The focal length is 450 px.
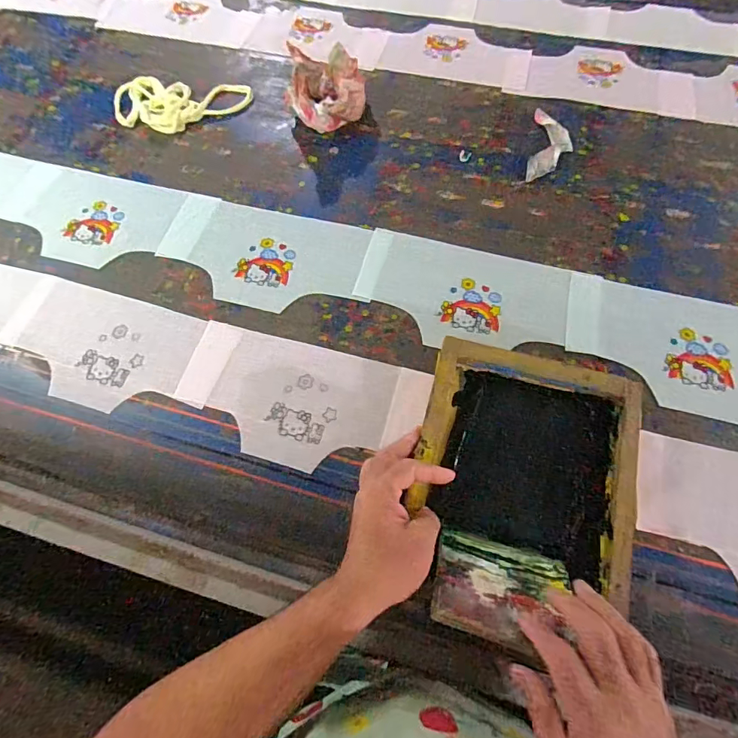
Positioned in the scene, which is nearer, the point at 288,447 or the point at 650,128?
the point at 288,447

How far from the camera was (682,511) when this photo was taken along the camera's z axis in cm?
47.6

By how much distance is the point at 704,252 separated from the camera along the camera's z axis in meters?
0.606

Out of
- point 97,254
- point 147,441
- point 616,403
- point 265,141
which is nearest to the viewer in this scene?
point 616,403

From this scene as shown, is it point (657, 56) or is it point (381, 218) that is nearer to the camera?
point (381, 218)

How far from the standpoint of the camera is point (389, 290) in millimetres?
602

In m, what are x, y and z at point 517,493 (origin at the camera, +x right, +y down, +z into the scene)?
(0.162, 0.133, 0.486)

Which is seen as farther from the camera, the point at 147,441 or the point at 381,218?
the point at 381,218

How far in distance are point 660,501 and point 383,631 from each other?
12.63 inches

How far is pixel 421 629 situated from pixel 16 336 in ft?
2.000

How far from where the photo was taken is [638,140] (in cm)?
68.8

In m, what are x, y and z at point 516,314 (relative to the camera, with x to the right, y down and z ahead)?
(0.196, -0.073, 0.582)

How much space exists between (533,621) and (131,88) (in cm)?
98.0

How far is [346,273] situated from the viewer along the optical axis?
616mm

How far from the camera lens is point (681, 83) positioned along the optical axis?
73.2cm

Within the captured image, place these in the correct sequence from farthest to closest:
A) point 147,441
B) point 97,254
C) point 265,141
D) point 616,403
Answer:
1. point 265,141
2. point 97,254
3. point 147,441
4. point 616,403

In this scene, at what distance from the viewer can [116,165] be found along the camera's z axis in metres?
0.709

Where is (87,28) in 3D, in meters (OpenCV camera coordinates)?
(-0.553, -0.673, 0.859)

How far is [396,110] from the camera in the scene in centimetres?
74.6

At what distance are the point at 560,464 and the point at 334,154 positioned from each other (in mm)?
569

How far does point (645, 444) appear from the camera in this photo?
0.483 metres

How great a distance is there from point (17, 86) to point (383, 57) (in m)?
0.659

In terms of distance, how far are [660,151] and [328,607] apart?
0.795 metres
